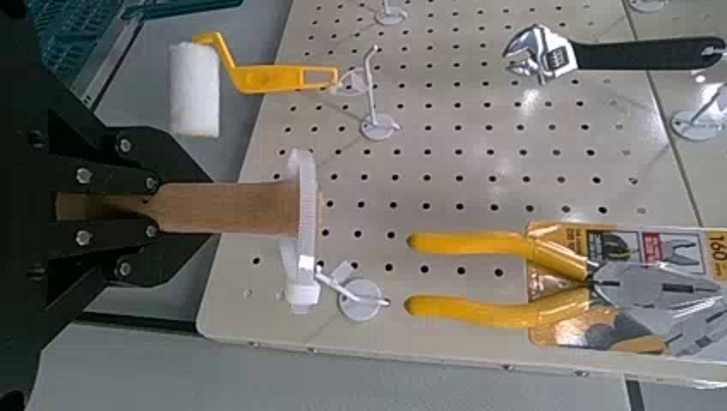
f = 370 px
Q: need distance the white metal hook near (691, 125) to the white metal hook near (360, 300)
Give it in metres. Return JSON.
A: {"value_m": 0.332}
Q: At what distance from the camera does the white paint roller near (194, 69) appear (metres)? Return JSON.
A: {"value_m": 0.323}
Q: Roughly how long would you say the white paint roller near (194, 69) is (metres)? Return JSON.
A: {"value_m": 0.080}
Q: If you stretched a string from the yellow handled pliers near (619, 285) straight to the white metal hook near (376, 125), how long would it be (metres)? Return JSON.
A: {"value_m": 0.248}
